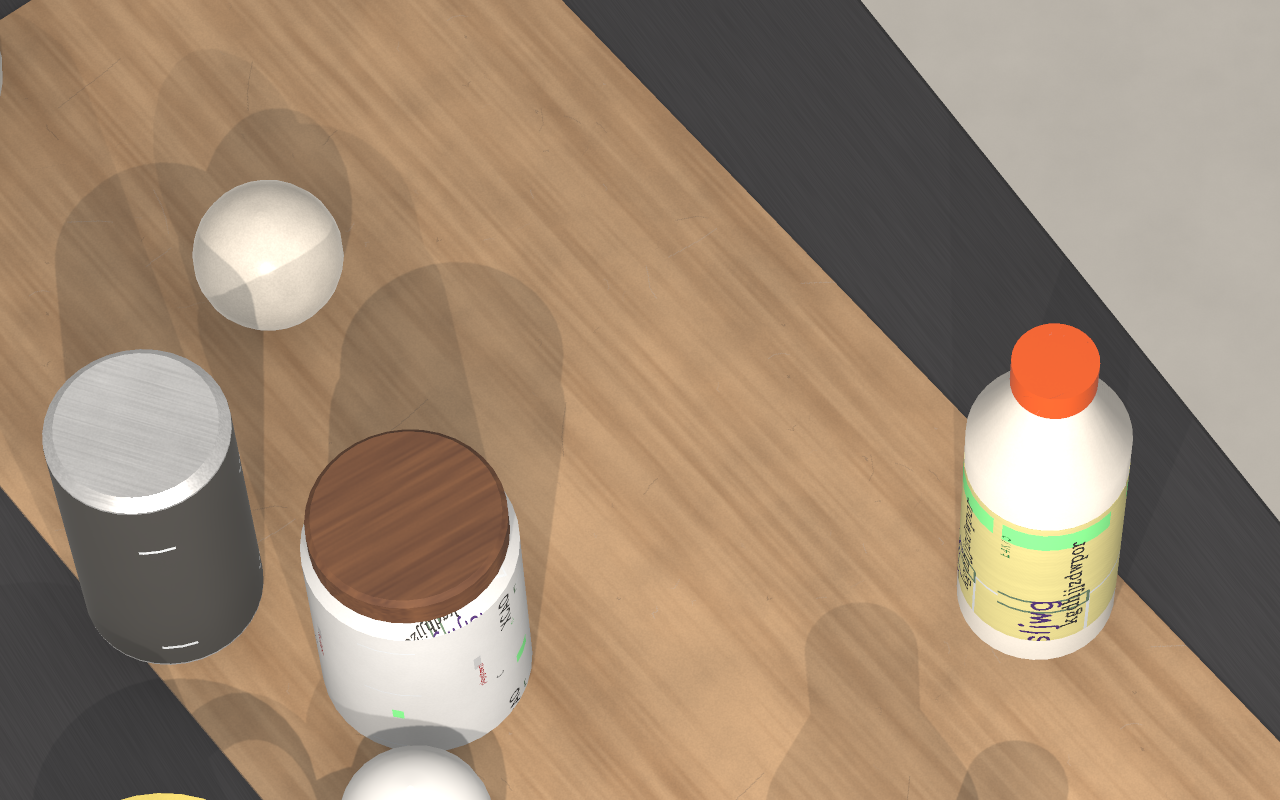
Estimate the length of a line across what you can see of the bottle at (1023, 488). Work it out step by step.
Physical size ≈ 5.7 cm
Edge pixels: (962, 482), (1125, 500)
Size in the image = sqrt((1125 - 962)^2 + (500 - 482)^2) = 164 px
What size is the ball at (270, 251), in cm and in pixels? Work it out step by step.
Physical size ≈ 5.6 cm
Edge pixels: (215, 307), (320, 202)
Size in the image = sqrt((320 - 215)^2 + (307 - 202)^2) = 148 px
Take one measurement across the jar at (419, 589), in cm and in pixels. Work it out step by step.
Physical size ≈ 7.5 cm
Edge pixels: (309, 602), (523, 578)
Size in the image = sqrt((523 - 309)^2 + (602 - 578)^2) = 215 px
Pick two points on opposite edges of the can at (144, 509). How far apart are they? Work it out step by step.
Physical size ≈ 6.5 cm
Edge pixels: (65, 529), (245, 484)
Size in the image = sqrt((245 - 65)^2 + (529 - 484)^2) = 186 px
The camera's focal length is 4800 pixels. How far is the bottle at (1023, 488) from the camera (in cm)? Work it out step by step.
Depth = focal length * physical size / size in the image = 4800 * 5.7 / 164 = 166.8 cm
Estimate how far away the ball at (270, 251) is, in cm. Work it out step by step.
Depth = focal length * physical size / size in the image = 4800 * 5.6 / 148 = 181.6 cm
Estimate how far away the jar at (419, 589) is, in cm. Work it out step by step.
Depth = focal length * physical size / size in the image = 4800 * 7.5 / 215 = 167.4 cm
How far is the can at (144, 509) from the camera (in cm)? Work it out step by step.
Depth = focal length * physical size / size in the image = 4800 * 6.5 / 186 = 167.7 cm
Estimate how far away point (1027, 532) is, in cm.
166.4
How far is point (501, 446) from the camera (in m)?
1.797
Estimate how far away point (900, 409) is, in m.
1.800
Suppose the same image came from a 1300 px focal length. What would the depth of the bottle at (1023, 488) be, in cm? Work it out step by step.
Depth = focal length * physical size / size in the image = 1300 * 5.7 / 164 = 45.2 cm
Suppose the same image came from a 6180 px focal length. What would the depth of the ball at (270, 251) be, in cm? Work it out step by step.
Depth = focal length * physical size / size in the image = 6180 * 5.6 / 148 = 233.8 cm
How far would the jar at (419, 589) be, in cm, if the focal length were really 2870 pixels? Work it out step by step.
Depth = focal length * physical size / size in the image = 2870 * 7.5 / 215 = 100.1 cm
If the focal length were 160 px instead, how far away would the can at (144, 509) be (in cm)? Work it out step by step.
Depth = focal length * physical size / size in the image = 160 * 6.5 / 186 = 5.6 cm
